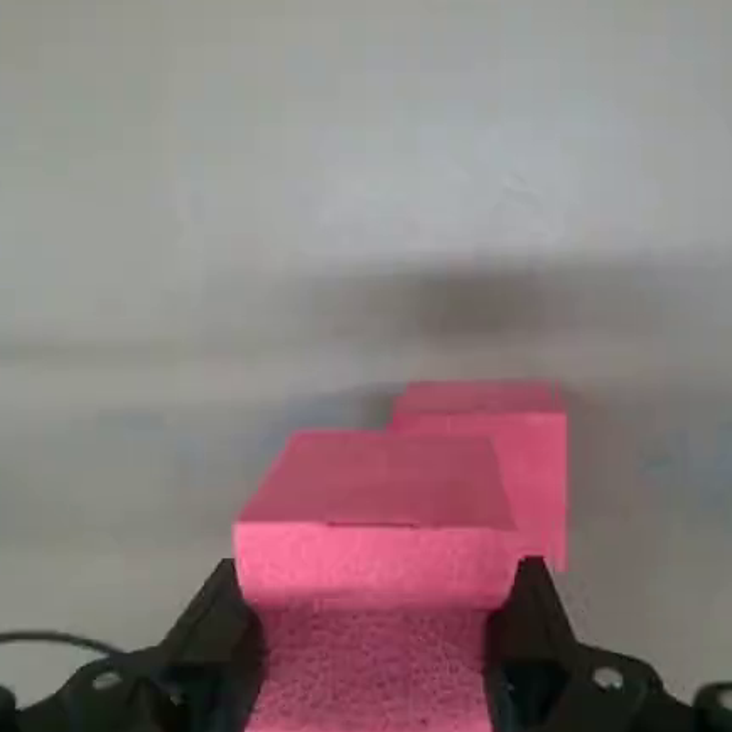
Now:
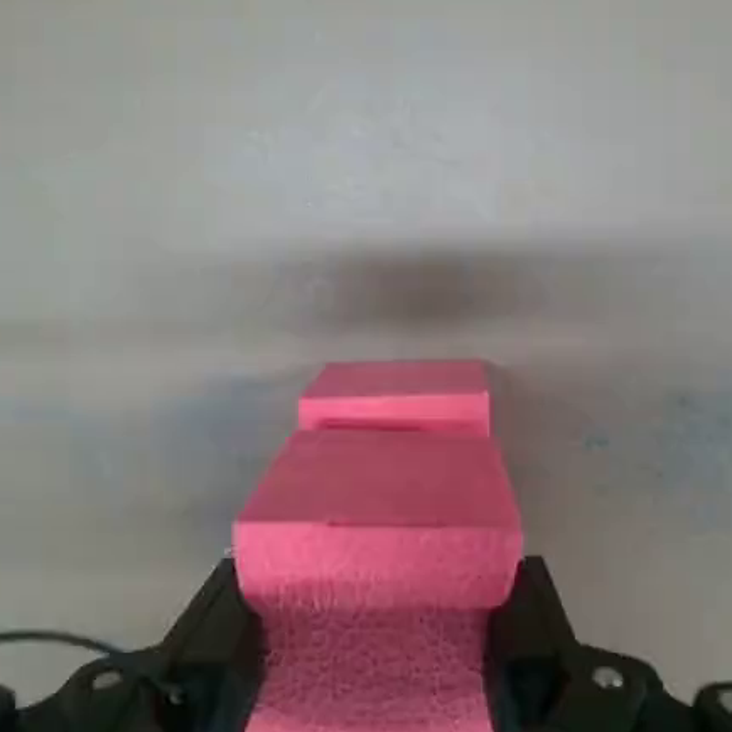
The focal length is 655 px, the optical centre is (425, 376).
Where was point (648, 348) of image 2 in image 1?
[711, 365]
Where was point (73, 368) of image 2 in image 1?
[169, 383]
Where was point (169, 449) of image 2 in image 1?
[255, 459]
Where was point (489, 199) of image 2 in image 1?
[557, 225]
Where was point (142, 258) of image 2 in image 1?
[234, 283]
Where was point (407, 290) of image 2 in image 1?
[478, 311]
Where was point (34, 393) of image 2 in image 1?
[134, 407]
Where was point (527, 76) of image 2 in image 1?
[593, 110]
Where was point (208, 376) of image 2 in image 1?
[292, 392]
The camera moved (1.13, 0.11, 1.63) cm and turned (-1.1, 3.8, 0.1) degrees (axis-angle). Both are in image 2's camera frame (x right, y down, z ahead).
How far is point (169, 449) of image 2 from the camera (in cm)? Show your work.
Match in image 1: (255, 459)
Lens distortion: small
Without the rotation = (255, 459) rotated by (1.1, -3.8, -0.1) degrees = (208, 448)
Parallax in x = 208 − 169 = 39 px
Pixels from centre = 208 − 425 = -217 px
Depth = (focal length × move right − pixels from centre × move ahead) / parallax = (655 × 1.13 − (-217) × 1.63) / 39 = (740.15 − (-353.71)) / 39 = 1093.86 / 39 = 28.0 cm
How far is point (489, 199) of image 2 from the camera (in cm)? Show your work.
Match in image 1: (557, 225)
Lens distortion: small
Without the rotation = (557, 225) rotated by (1.1, -3.8, -0.1) degrees = (513, 213)
Parallax in x = 513 − 489 = 24 px
Pixels from centre = 513 − 425 = 88 px
Depth = (focal length × move right − pixels from centre × move ahead) / parallax = (655 × 1.13 − 88 × 1.63) / 24 = (740.15 − 143.44) / 24 = 596.71 / 24 = 24.9 cm
